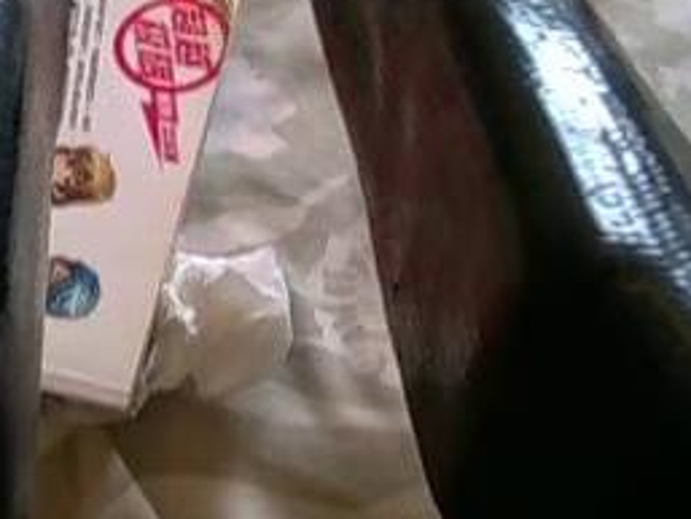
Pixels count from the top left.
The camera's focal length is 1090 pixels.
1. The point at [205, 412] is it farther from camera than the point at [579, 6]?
yep
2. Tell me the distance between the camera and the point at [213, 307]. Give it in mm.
293 mm
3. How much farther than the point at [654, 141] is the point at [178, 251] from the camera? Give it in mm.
236 mm
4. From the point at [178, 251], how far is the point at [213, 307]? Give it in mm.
25 mm
